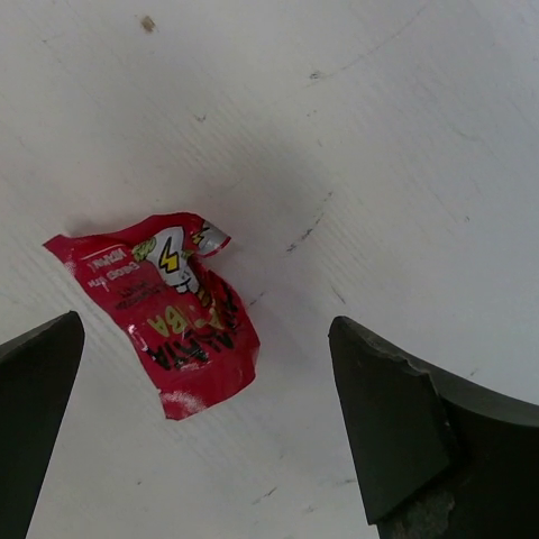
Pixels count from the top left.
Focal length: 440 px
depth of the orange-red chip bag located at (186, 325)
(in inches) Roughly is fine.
7 inches.
